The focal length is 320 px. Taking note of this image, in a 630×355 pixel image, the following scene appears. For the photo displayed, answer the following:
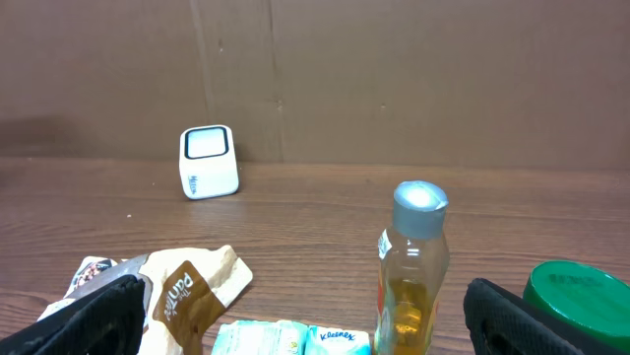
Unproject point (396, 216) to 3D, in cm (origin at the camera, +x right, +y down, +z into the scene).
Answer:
(5.2, 2.5, 19.9)

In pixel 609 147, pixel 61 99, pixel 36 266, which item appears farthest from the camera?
pixel 61 99

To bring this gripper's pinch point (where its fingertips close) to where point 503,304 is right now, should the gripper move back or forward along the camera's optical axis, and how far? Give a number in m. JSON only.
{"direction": "back", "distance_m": 0.018}

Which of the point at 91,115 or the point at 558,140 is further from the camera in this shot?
the point at 91,115

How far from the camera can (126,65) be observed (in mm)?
628

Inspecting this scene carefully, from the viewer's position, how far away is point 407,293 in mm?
199

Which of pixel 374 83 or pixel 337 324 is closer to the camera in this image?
pixel 337 324

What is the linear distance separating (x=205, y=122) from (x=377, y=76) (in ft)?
1.153

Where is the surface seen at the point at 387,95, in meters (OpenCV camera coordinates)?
(0.133, -0.143, 0.565)

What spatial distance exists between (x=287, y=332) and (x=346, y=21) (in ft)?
1.550

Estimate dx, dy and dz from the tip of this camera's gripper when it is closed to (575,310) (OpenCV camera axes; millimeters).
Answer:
(172, 53, 112)

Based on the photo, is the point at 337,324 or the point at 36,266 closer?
the point at 337,324

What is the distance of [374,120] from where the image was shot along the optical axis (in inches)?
23.14

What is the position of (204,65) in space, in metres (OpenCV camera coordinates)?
(-0.203, -0.208, 0.599)

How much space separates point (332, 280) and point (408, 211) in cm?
18.9

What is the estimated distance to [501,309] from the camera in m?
0.077

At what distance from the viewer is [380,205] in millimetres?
487

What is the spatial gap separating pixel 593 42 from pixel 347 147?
409 mm

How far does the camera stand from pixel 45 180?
0.627 meters

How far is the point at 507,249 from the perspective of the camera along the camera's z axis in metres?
0.381

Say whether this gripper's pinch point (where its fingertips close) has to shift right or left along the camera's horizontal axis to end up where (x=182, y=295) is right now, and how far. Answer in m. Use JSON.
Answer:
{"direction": "left", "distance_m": 0.117}

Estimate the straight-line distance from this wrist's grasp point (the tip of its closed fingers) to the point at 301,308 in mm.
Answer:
242

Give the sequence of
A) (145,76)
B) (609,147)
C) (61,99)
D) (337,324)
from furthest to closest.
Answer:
(61,99), (145,76), (609,147), (337,324)

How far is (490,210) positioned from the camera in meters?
0.460

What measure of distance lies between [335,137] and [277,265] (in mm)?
312

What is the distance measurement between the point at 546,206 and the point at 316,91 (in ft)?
1.342

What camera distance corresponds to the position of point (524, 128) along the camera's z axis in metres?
0.548
